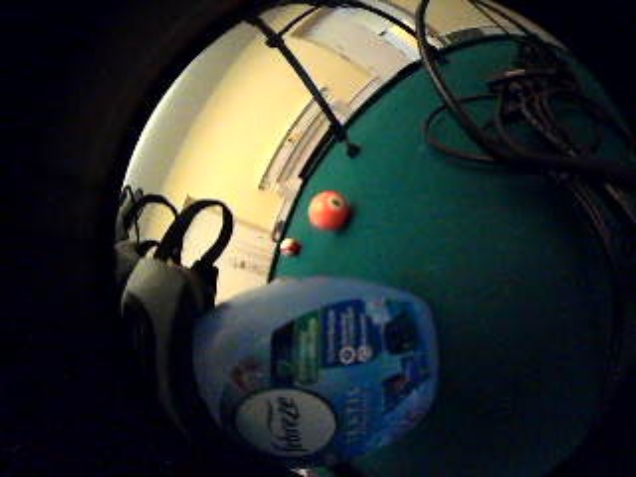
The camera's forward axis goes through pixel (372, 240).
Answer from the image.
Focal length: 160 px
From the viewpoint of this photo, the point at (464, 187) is 11 centimeters away.
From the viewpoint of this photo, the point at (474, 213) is 10 centimeters away.
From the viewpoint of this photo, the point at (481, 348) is 6 centimeters away.
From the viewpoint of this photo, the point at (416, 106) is 22 centimeters away.
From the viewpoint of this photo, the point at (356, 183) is 27 centimeters away.
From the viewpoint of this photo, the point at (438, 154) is 14 centimeters away.
